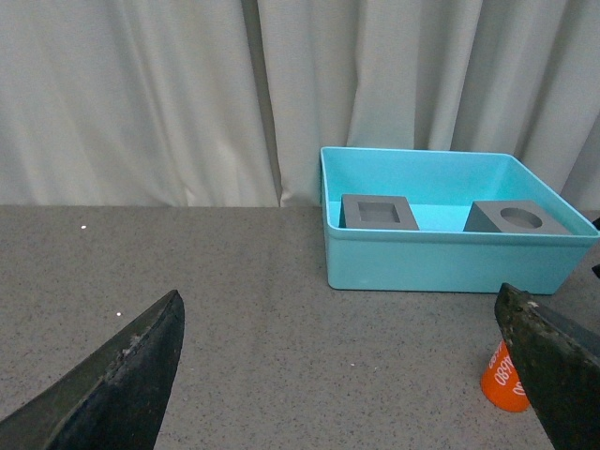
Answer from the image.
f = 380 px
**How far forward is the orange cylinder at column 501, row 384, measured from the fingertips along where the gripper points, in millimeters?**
147 millimeters

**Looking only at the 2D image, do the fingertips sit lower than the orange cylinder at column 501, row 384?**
no

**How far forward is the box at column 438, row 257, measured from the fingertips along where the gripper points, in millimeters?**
287 millimeters

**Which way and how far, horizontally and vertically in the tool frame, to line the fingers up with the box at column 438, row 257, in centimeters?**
right 15.4 centimeters / down 18.1 centimeters

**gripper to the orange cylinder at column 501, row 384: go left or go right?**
right

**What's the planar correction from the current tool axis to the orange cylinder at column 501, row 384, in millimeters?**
right 176 millimeters / down 228 millimeters

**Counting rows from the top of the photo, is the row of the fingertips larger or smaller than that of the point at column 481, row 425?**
smaller

